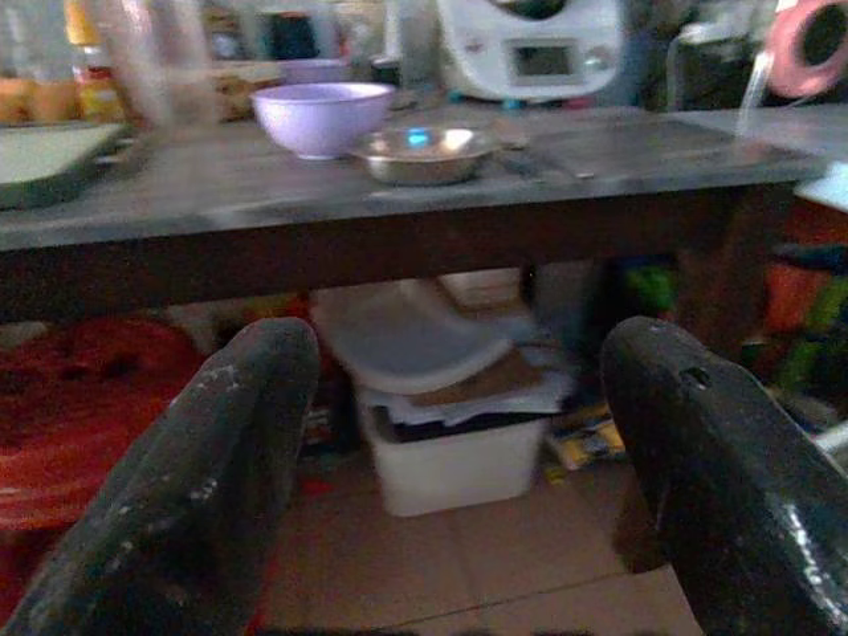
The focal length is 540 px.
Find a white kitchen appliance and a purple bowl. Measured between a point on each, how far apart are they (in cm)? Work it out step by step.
White kitchen appliance: at (508, 49), depth ≈ 80.0 cm
Purple bowl: at (316, 119), depth ≈ 49.0 cm
Offset across the image ≈ 31.2 cm
Depth offset = 80.0 − 49.0 = 31.0 cm
Straight-line distance = √(offset across the image² + depth offset²) = √(31.2² + 31.0²) = 44.0 cm
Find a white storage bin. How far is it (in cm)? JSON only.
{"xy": [467, 469], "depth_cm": 93.1}
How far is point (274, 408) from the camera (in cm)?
7.8
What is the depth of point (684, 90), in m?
0.981
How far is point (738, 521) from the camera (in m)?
0.061
